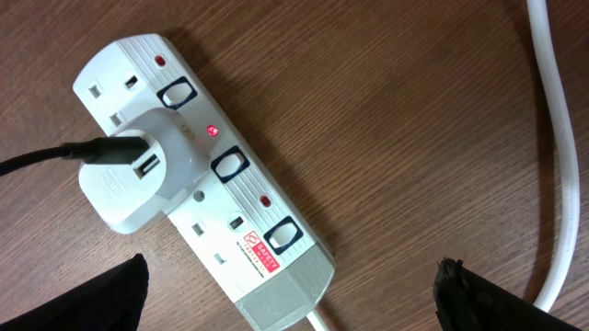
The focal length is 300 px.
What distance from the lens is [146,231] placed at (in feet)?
0.72

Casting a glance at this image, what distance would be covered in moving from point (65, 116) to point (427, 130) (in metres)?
0.26

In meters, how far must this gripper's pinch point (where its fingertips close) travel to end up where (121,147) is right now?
0.10

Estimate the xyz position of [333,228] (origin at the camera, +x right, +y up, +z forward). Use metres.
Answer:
(0.028, -0.043, 0.200)

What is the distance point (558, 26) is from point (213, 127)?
8.31 inches

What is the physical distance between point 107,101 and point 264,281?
15.0 cm

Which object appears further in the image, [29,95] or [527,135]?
[29,95]

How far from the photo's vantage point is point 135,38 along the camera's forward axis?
0.18 meters

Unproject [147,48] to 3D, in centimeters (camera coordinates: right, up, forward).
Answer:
(-9.0, 7.3, 18.5)

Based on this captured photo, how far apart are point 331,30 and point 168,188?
13.8cm

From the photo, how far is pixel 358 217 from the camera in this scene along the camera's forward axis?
0.20 metres

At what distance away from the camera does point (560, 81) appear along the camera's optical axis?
6.77 inches

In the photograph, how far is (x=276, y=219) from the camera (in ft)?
0.60

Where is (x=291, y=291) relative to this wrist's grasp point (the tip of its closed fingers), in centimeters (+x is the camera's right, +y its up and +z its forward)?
(0.0, -4.2, 8.6)

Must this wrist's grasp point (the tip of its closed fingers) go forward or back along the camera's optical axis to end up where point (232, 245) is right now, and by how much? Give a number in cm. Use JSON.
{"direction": "forward", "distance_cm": 8.9}

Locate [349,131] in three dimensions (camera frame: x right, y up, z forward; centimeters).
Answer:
(3.7, 2.1, 19.4)

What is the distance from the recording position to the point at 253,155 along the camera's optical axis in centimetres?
19.2

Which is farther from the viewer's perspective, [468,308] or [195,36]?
[195,36]

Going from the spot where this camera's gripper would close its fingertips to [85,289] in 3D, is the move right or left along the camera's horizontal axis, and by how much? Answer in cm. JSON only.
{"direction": "left", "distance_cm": 4.9}

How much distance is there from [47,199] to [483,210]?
313 mm

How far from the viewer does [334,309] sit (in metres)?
0.20

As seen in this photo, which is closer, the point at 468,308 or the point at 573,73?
the point at 468,308

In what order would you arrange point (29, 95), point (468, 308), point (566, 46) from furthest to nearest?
point (29, 95) > point (566, 46) > point (468, 308)

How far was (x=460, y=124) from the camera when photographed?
0.18 m

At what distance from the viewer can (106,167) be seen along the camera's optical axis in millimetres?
153

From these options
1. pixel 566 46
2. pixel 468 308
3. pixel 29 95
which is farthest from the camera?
pixel 29 95

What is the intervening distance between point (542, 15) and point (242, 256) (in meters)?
0.23
